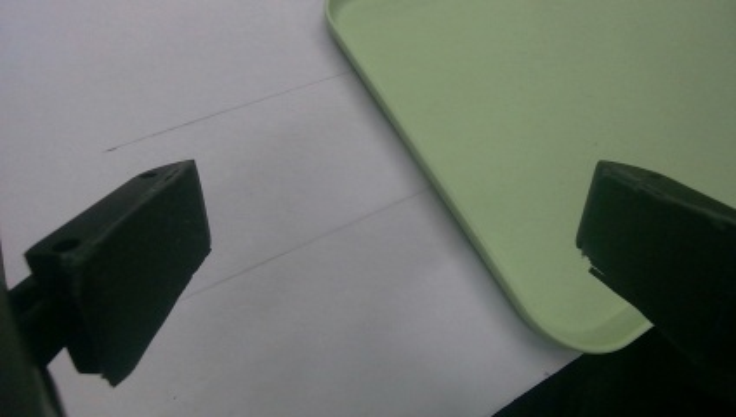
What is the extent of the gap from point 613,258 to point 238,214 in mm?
158

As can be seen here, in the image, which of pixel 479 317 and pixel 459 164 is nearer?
pixel 479 317

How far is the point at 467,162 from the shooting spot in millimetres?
211

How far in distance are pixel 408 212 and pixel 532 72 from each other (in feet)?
0.420

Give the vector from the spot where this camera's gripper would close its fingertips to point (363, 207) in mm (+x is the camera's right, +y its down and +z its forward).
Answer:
(-7, 4, 87)

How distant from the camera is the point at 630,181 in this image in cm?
7.4

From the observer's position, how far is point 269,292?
0.173 m

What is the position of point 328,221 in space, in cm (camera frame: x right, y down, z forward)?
(-2.0, 0.6, 19.0)

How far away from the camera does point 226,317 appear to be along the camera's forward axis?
6.55 inches

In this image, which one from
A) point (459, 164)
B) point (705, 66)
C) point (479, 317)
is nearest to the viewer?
point (479, 317)

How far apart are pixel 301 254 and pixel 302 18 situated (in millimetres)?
157

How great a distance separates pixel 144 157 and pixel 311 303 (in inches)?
4.48

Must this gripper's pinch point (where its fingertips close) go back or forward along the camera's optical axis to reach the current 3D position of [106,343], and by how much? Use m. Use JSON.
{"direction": "back", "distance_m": 0.051}

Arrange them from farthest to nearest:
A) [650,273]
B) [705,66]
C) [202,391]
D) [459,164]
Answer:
1. [705,66]
2. [459,164]
3. [202,391]
4. [650,273]

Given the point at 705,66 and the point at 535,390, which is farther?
the point at 705,66

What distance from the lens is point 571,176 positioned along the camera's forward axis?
0.214m

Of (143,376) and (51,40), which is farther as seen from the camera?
(51,40)

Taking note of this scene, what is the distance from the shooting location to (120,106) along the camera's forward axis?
7.91 inches

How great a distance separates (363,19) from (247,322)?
194 millimetres

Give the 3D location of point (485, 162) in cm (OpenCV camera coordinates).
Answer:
(6.6, -2.6, 21.2)

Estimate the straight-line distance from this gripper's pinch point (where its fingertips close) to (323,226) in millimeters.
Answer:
86

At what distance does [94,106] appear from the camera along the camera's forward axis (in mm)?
199

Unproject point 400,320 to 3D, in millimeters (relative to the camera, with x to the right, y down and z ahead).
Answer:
(15, 52, 175)

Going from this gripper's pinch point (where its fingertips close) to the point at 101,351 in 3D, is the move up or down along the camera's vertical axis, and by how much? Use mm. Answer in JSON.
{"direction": "down", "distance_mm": 26}

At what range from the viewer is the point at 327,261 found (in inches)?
7.15

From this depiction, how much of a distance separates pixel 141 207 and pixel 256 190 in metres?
0.130

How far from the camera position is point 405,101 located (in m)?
0.222
